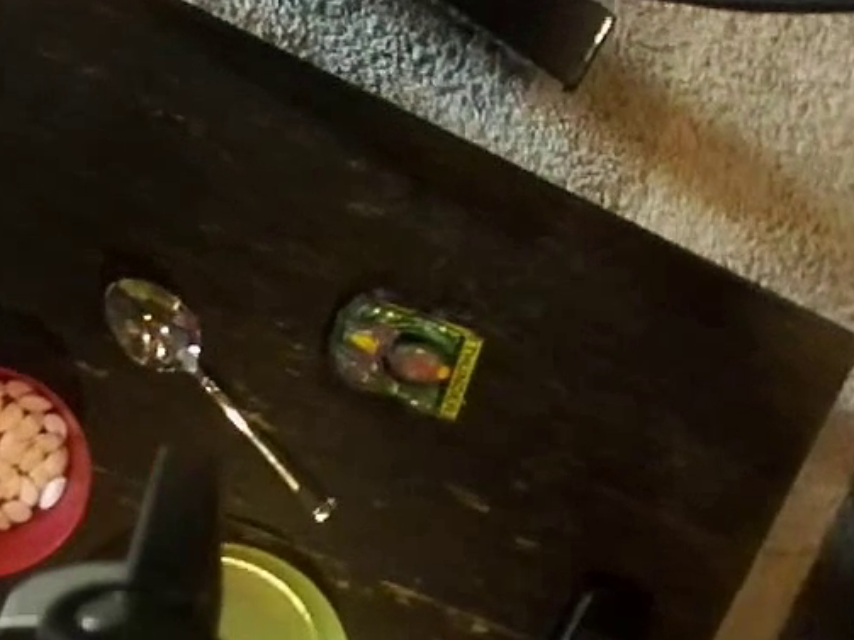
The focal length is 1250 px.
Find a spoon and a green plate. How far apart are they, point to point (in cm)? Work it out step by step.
Spoon: at (153, 321), depth ≈ 72.4 cm
Green plate: at (282, 627), depth ≈ 76.8 cm
Offset across the image ≈ 20.2 cm
Depth offset = 76.8 - 72.4 = 4.4 cm
Straight-line distance = sqrt(offset across the image^2 + depth offset^2) = sqrt(20.2^2 + 4.4^2) = 20.7 cm
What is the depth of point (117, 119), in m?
0.707
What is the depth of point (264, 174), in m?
0.723
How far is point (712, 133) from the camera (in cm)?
118.8
